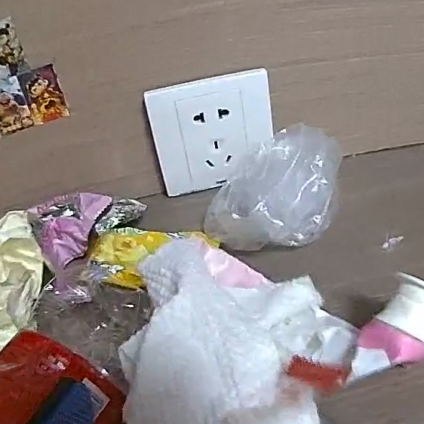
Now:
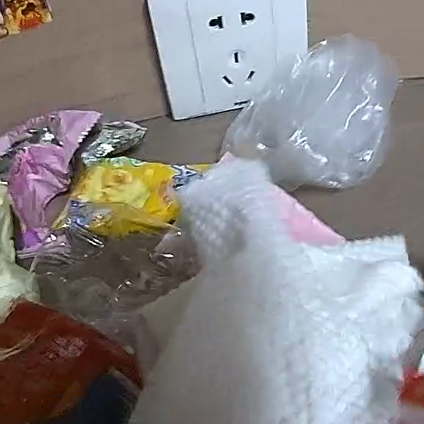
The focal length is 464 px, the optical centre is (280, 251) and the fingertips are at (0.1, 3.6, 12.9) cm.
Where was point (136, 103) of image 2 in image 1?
[138, 183]
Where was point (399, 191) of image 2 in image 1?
[345, 244]
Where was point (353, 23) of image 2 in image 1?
[309, 112]
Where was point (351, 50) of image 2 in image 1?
[303, 136]
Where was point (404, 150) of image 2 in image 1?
[352, 212]
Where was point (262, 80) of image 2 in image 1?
[236, 163]
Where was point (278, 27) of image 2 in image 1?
[248, 120]
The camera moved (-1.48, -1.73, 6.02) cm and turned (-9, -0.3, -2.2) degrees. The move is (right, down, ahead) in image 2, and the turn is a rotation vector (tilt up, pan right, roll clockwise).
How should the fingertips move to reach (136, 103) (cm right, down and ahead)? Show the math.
Match in image 1: (138, 183)
Lens distortion: too large to triangulate
Estimated depth ≈ 25.6 cm
Right of the camera ≈ -8.5 cm
Down from the camera ≈ -8.8 cm
From the fingertips = (right, down, depth) − fingertips = (-8.5, -8.8, 25.6) − (0.1, 3.6, 12.9) = (-8.6, -12.4, 12.7) cm
Between the fingers? no
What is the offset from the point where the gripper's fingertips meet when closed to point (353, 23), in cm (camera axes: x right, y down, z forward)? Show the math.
Match in image 1: (309, 112)
Lens distortion: too large to triangulate
Estimated depth ≈ 24.4 cm
Right of the camera ≈ 4.2 cm
Down from the camera ≈ -13.3 cm
From the fingertips = (right, down, depth) − fingertips = (4.2, -13.3, 24.4) − (0.1, 3.6, 12.9) = (4.1, -16.9, 11.5) cm
Between the fingers? no
